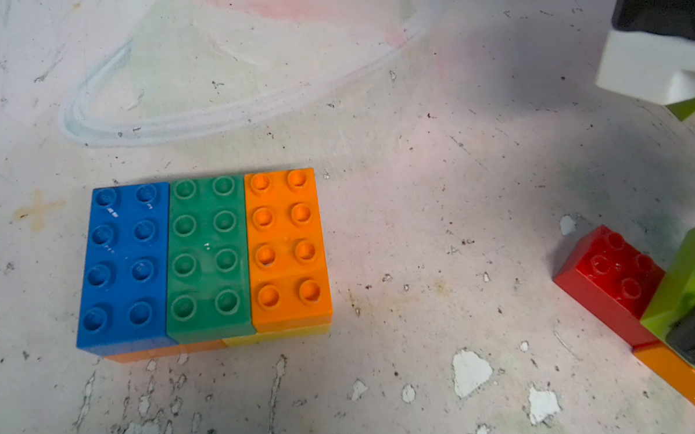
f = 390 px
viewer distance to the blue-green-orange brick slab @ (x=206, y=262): 15.8 cm.
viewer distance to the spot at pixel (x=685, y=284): 15.7 cm.
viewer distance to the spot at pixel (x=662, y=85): 11.8 cm.
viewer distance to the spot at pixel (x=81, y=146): 22.0 cm.
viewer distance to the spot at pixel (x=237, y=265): 15.7 cm.
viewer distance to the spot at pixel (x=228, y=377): 17.7 cm.
